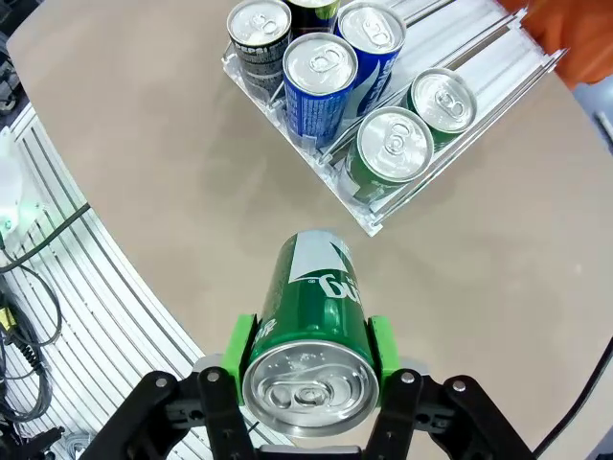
Q: I'd like to know which is nearer the camera: the table at (173,163) or the green can at (311,307).
A: Between the table at (173,163) and the green can at (311,307), the lens is nearest to the green can.
Q: If I'm looking through this camera, how far away is the spot at (184,99) in millimeters?
A: The depth at the spot at (184,99) is 359mm.
Q: For this image, determine the depth of the spot at (478,345). Measure in millimeters.
A: The distance from the camera to the spot at (478,345) comes out to 353mm.
